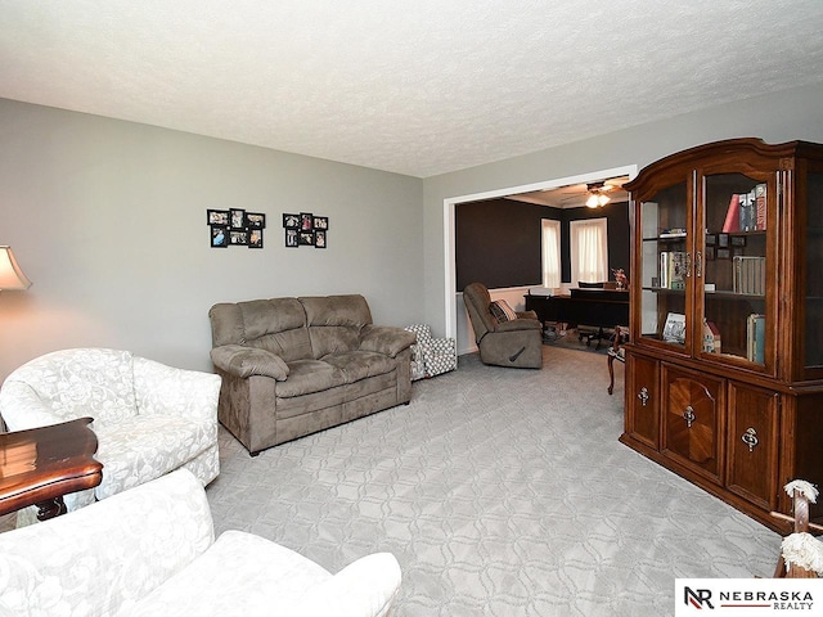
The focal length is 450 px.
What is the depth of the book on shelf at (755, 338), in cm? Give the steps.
Edge pixels: (756, 313), (756, 363)
Actual size ~ 26.9 cm
Size in pixels = 363 - 313 = 50 px
Depth = focal length * actual size / size in pixels = 450 * 26.9 / 50 = 242.1 cm
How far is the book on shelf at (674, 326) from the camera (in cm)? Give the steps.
Edge pixels: (673, 312), (673, 342)
Actual size ~ 20.1 cm
Size in pixels = 342 - 312 = 30 px
Depth = focal length * actual size / size in pixels = 450 * 20.1 / 30 = 301.5 cm
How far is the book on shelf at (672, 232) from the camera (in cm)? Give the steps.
Edge pixels: (659, 234), (686, 232)
Actual size ~ 17.6 cm
Size in pixels = sqrt((686 - 659)**2 + (234 - 232)**2) = 27 px
Depth = focal length * actual size / size in pixels = 450 * 17.6 / 27 = 293.3 cm
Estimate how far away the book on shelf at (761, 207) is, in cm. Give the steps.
Edge pixels: (761, 184), (761, 230)
Actual size ~ 25.0 cm
Size in pixels = 230 - 184 = 46 px
Depth = focal length * actual size / size in pixels = 450 * 25.0 / 46 = 244.6 cm
